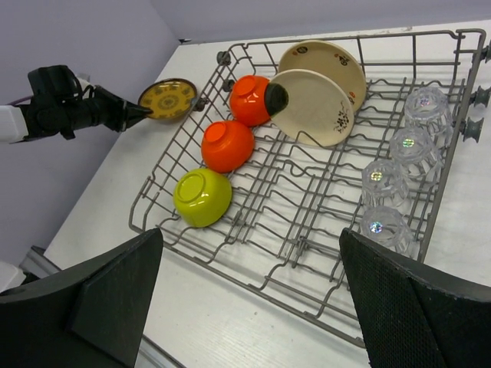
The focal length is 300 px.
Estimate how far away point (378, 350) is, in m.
0.10
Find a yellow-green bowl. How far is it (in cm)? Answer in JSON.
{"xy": [203, 191], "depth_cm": 51.8}
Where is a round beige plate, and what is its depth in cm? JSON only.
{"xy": [321, 57], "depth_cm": 46.9}
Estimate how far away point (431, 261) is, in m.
0.37
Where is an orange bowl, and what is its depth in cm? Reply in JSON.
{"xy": [227, 145], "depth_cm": 55.2}
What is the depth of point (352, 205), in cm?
45.0
